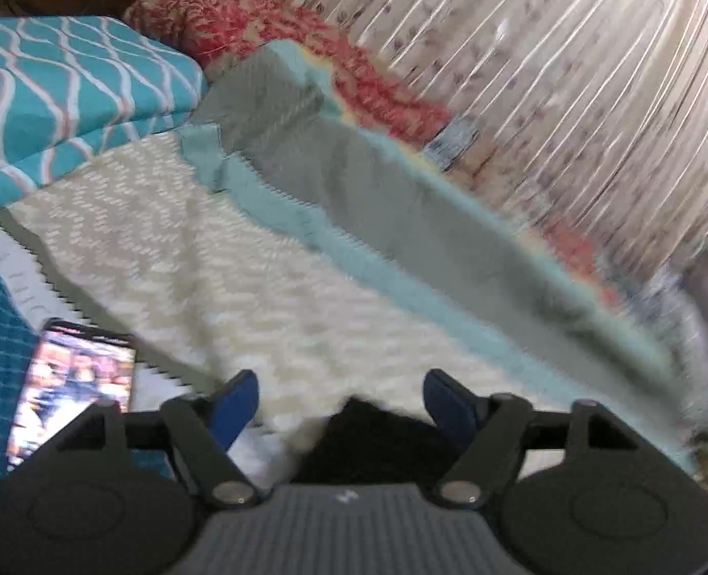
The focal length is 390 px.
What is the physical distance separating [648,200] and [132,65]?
1722mm

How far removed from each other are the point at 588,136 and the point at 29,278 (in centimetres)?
157.8

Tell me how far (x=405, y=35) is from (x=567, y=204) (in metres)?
0.88

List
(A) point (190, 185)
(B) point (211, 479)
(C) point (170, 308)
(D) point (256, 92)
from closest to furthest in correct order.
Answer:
1. (B) point (211, 479)
2. (C) point (170, 308)
3. (A) point (190, 185)
4. (D) point (256, 92)

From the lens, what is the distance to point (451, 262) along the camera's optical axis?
26.03 inches

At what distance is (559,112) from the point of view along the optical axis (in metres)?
1.16

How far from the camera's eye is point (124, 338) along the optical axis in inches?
9.28

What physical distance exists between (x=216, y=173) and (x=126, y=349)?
333 mm

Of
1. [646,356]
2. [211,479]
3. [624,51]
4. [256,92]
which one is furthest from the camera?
[624,51]

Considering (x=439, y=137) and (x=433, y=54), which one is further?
(x=433, y=54)

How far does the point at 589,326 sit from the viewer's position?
0.71 metres

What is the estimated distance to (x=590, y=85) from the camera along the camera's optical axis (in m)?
1.07

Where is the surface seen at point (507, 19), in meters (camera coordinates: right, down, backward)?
(0.541, -0.937, -1.029)

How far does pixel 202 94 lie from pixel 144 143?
199 millimetres

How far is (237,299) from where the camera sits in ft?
1.09

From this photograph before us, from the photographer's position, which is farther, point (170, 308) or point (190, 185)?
point (190, 185)

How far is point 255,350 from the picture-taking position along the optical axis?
29.5 cm

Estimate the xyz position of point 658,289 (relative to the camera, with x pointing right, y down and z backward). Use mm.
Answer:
(1197, 12, -1163)

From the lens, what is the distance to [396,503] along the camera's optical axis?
0.183 feet

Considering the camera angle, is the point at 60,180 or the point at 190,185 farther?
the point at 190,185

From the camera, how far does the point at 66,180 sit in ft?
1.00

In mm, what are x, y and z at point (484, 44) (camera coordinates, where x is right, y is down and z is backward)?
(458, -844, -1093)

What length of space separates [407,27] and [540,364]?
3.864 ft
